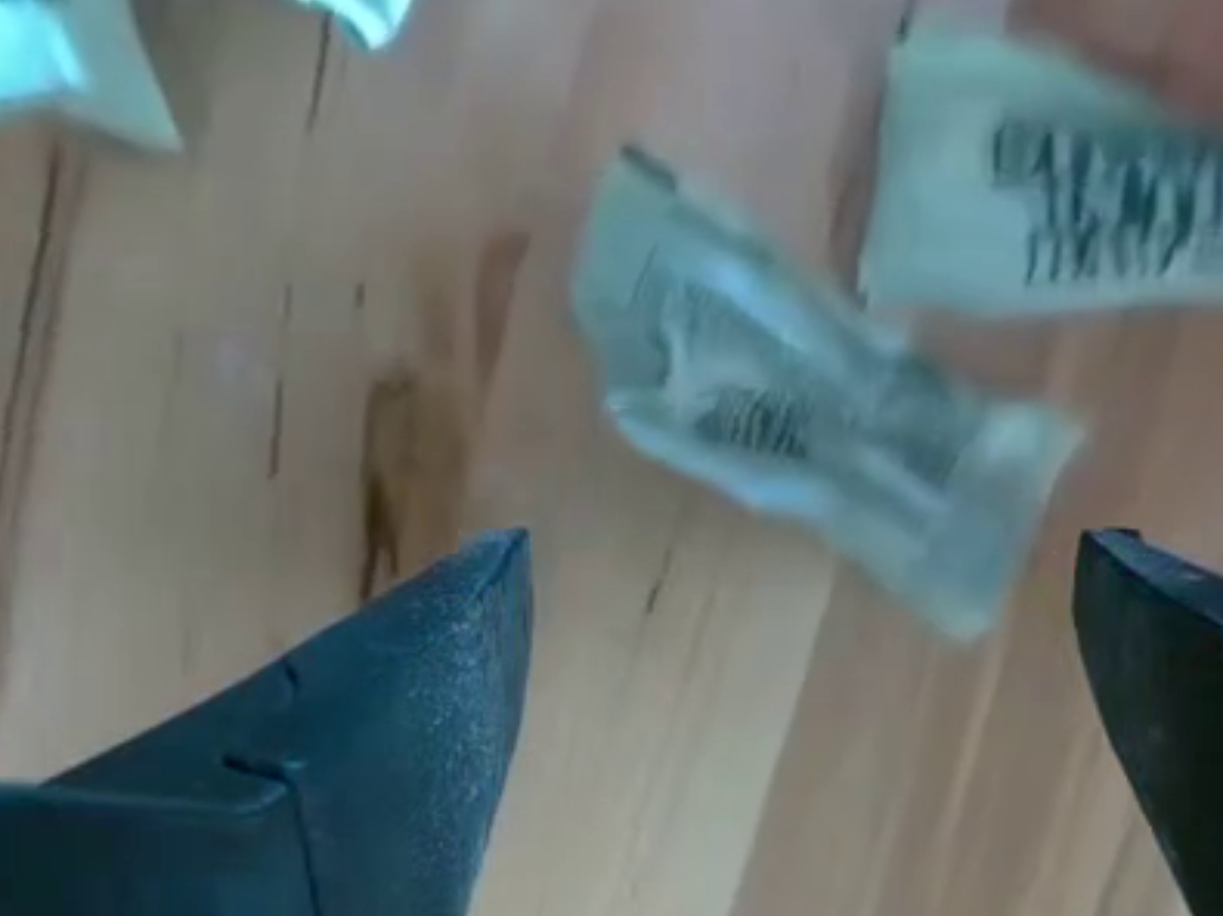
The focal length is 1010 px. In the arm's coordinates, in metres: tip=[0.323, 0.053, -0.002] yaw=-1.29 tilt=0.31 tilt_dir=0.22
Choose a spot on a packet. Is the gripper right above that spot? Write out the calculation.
Packet: at (772, 394)
Where the gripper would land: (814, 553)
Offset right in the picture ≈ -0.005 m
Offset up in the picture ≈ 0.018 m
Picture right, in the arm's axes = (cos(yaw), sin(yaw)) = (cos(-1.29), sin(-1.29)) = (0.277, -0.961)
Picture up, in the arm's axes = (-sin(yaw), cos(yaw)) = (0.961, 0.277)
Move = offset right * picture right + offset up * picture up = -0.005 * (0.277, -0.961) + 0.018 * (0.961, 0.277) = (0.016, 0.010) m
Target = tip + move = (0.323, 0.053) + (0.016, 0.010) = (0.339, 0.063) m
Length of the move = sqrt(0.016^2 + 0.010^2) = 0.019 m
Lined up (within 0.02 m)? 0.019 < 0.02, so yes
